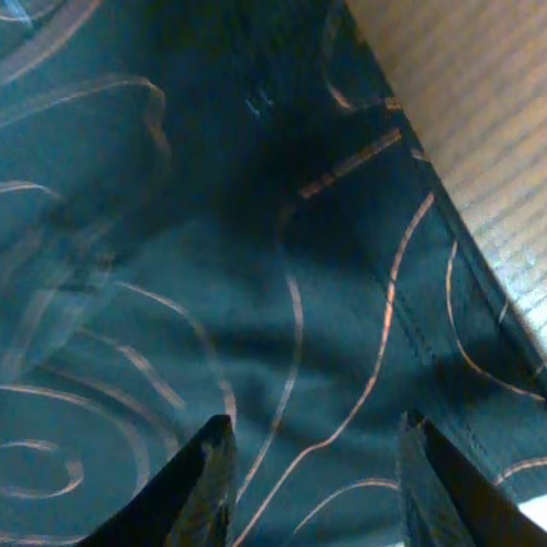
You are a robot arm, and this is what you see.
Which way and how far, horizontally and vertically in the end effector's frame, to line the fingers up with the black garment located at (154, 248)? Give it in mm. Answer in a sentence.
The alignment correction needed for the black garment located at (154, 248) in gripper coordinates is 39 mm to the left and 26 mm up.

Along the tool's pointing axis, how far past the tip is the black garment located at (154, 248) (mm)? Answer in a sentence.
The gripper's remaining advance to be level with the black garment located at (154, 248) is 40 mm.

